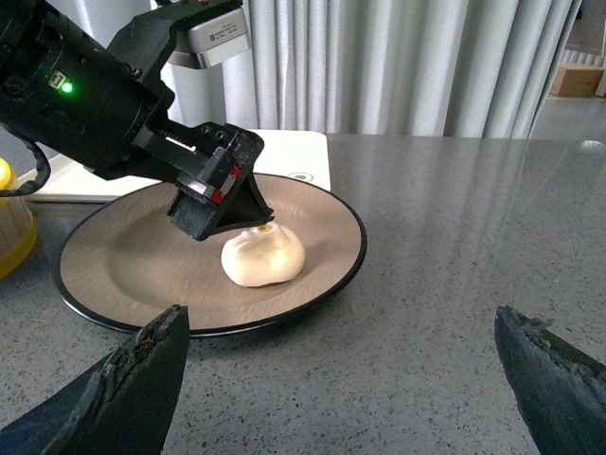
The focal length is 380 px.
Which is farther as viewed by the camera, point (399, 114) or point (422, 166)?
point (399, 114)

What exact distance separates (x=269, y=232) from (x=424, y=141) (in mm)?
495

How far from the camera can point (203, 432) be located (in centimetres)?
20.0

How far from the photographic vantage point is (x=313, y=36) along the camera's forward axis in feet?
2.01

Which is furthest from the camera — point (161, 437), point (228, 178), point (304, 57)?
point (304, 57)

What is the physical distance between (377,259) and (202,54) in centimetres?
22.3

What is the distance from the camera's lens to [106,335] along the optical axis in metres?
0.26

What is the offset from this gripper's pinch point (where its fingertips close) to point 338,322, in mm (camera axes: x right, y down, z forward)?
(17, 43, 172)

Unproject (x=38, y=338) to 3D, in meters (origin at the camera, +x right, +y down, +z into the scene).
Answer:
(-0.182, 0.073, 0.256)

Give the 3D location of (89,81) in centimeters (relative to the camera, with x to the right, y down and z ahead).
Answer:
(-9.6, -6.8, 16.8)

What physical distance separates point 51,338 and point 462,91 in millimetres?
708

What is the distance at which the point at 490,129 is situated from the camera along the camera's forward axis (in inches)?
27.50

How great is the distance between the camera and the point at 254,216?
10.03 inches

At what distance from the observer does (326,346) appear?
253 millimetres

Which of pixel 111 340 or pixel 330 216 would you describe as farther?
pixel 330 216

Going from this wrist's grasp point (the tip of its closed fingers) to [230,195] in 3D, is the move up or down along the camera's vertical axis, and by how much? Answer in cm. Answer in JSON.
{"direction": "up", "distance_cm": 4.3}

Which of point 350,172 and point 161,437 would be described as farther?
point 350,172

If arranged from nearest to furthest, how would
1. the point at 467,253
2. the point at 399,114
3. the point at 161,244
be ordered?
the point at 161,244 → the point at 467,253 → the point at 399,114

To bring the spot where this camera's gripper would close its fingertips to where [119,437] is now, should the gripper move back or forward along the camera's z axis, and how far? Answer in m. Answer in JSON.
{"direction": "back", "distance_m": 0.030}

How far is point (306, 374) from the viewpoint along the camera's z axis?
0.764 feet

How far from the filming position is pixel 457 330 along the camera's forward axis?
268 millimetres

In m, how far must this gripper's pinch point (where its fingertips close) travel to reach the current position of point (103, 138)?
0.15

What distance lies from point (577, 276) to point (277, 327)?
267mm

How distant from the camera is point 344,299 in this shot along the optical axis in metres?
0.29

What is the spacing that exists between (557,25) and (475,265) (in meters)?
0.49

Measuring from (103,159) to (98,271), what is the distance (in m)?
0.10

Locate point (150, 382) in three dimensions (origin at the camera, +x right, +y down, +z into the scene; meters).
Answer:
(-0.032, 0.032, 0.079)
